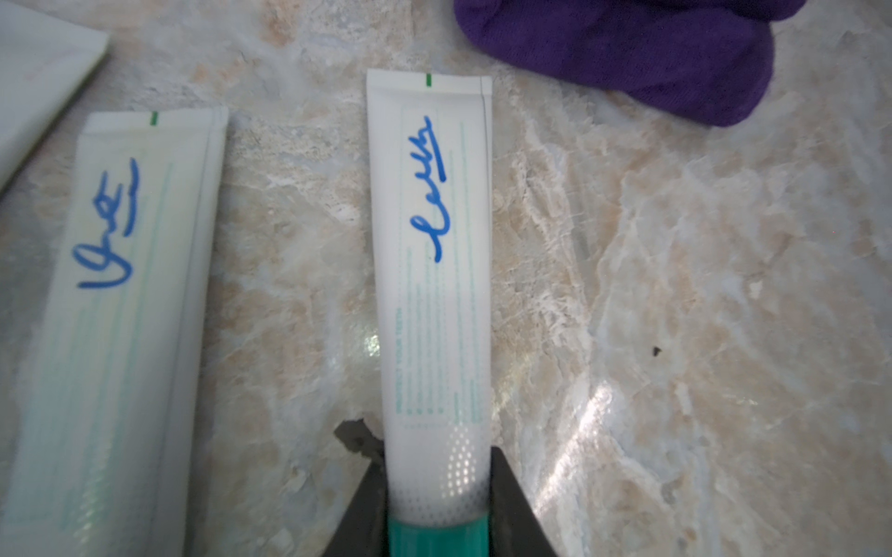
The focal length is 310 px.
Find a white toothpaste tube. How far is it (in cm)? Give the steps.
Location: (435, 288)
Edges: (429, 74), (430, 526)
Size in the image = √((430 − 429)² + (526 − 74)²) = 452 px
Physical size ≈ 14.2 cm
Depth = focal length × physical size / size in the image = 310 × 14.2 / 452 = 9.7 cm
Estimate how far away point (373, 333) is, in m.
0.107
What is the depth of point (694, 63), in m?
0.125
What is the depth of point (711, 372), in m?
0.116
